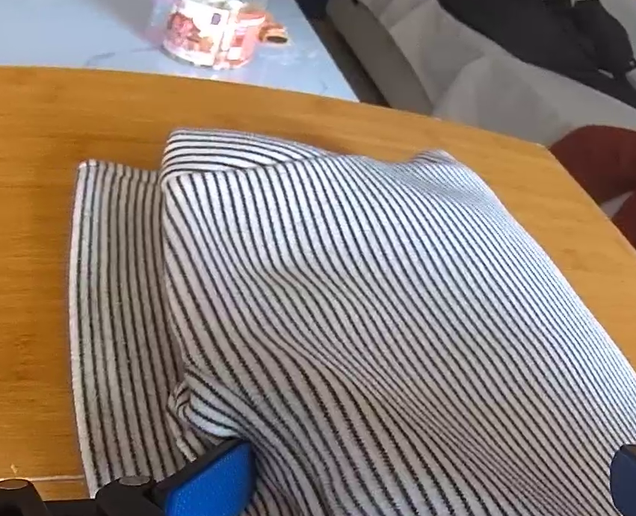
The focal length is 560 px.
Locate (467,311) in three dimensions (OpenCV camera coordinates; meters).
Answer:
(0.052, 0.018, 0.189)

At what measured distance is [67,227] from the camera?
214mm

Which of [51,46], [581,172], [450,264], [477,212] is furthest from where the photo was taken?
[581,172]

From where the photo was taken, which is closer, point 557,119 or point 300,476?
point 300,476

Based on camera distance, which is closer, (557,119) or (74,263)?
(74,263)

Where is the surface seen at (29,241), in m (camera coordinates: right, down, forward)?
(-0.116, -0.009, 0.203)

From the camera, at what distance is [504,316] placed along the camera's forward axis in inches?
7.59

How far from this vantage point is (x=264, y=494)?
139 millimetres

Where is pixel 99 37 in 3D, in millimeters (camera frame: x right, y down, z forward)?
(-287, -279, 635)

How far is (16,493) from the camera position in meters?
0.086

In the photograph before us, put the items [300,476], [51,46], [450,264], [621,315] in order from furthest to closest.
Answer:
[51,46] > [621,315] > [450,264] > [300,476]

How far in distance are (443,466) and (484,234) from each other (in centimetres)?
11.2

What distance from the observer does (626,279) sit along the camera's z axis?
0.334m

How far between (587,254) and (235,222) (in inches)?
9.97

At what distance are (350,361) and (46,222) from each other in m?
0.141

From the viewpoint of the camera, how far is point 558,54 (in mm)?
1186

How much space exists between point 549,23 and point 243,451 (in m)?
1.354

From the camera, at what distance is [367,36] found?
1.818m

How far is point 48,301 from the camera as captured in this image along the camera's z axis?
184 mm

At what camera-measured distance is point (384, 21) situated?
1.607 metres

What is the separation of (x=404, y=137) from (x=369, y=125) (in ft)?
0.084

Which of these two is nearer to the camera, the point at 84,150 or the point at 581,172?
the point at 84,150

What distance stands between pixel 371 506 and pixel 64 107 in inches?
10.24
